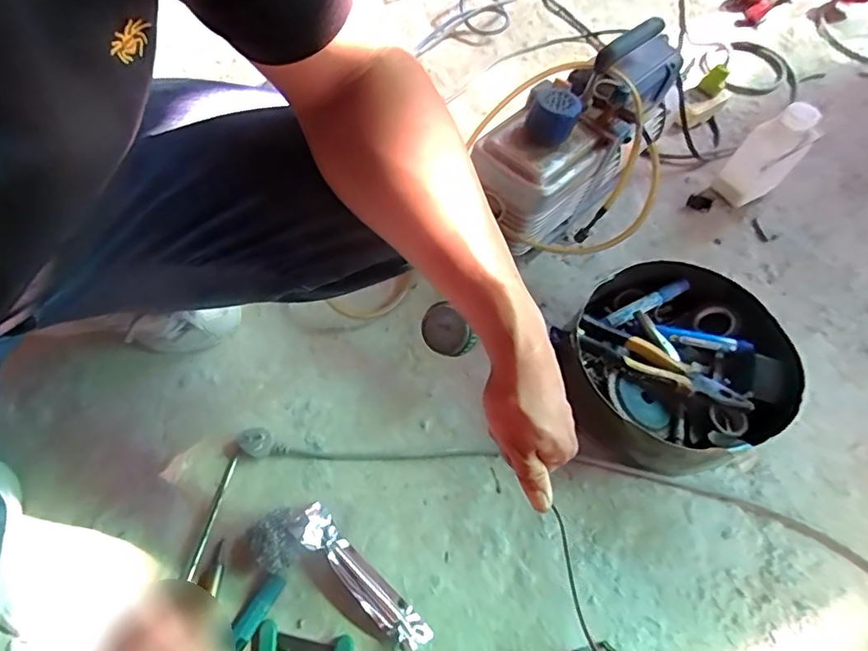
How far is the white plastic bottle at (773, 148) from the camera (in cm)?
79.9
